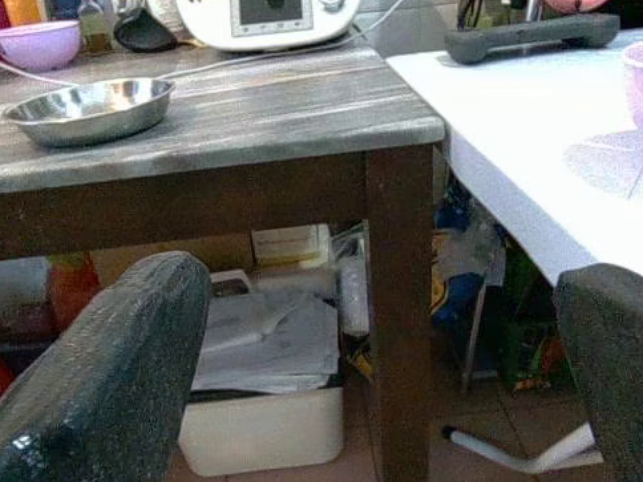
The estimated depth of the spot at pixel column 578, row 332 from the camera is 9.2 cm.
Straight-line distance, the spot at pixel column 12, row 129 to the spot at pixel column 578, row 332: 61.1 cm.
The photo places the spot at pixel column 177, row 381 at a depth of 8.6 cm.
Comparing how far the spot at pixel column 380, row 422 and the spot at pixel column 306, row 434 are from the camera, the nearer is the spot at pixel column 380, row 422.
The front-to-back separation from the spot at pixel column 12, row 129 back to the spot at pixel column 271, row 414 is 35.3 cm.
